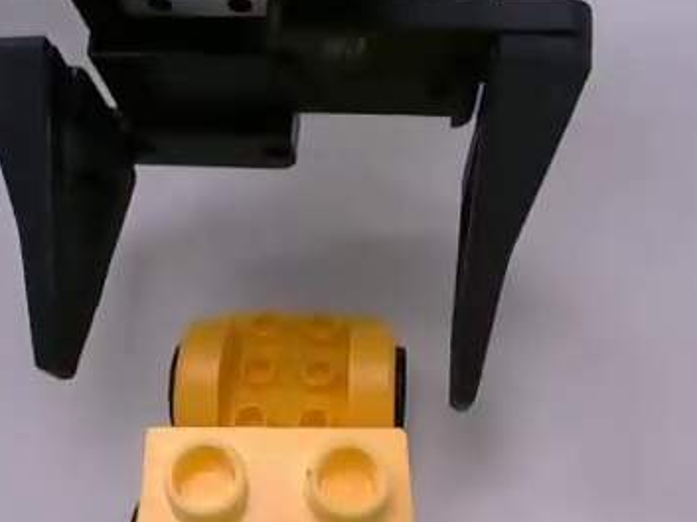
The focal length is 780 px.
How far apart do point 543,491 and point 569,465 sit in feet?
0.036

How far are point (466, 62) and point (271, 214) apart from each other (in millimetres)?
118

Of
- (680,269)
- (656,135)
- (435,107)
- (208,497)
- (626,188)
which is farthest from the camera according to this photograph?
(656,135)

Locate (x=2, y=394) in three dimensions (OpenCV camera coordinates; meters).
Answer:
(-0.106, 0.041, 0.226)

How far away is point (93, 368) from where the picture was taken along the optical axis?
23.3cm

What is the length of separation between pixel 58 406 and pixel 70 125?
3.40 inches

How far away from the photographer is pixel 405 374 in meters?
0.211

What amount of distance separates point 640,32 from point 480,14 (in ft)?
0.758

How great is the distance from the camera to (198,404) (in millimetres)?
190

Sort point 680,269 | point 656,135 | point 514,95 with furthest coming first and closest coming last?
point 656,135 → point 680,269 → point 514,95

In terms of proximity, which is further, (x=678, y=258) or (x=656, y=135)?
(x=656, y=135)

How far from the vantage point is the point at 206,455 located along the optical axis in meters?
0.092

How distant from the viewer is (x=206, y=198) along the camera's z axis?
0.961 ft

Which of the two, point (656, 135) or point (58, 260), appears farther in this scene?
point (656, 135)

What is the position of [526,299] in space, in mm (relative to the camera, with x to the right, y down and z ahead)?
(56, 13, 253)

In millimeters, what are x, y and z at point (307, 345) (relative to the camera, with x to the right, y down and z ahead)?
(-11, 22, 203)

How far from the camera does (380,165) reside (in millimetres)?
306

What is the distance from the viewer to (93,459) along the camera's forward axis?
20.9 centimetres

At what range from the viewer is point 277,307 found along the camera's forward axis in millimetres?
251

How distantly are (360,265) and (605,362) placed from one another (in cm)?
8.3

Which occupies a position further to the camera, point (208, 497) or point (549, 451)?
point (549, 451)

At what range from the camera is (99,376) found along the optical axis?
231 mm

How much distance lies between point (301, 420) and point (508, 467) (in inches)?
2.34
